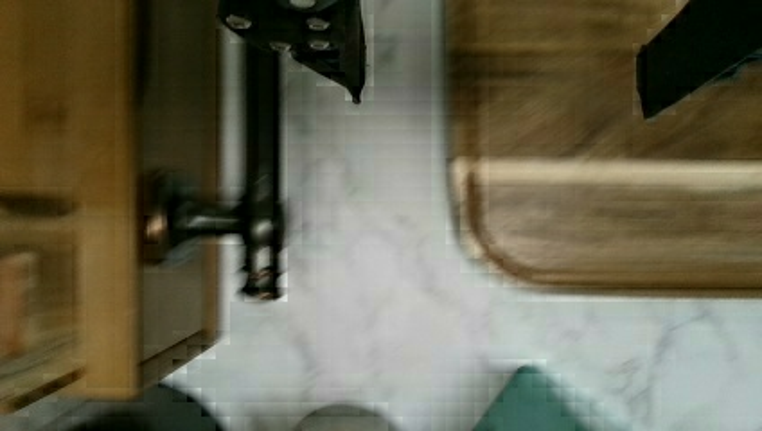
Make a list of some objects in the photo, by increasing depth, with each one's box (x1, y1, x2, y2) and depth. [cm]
wooden drawer: [0, 0, 217, 411]; 24.8 cm
wooden cutting board: [447, 0, 762, 287]; 35.5 cm

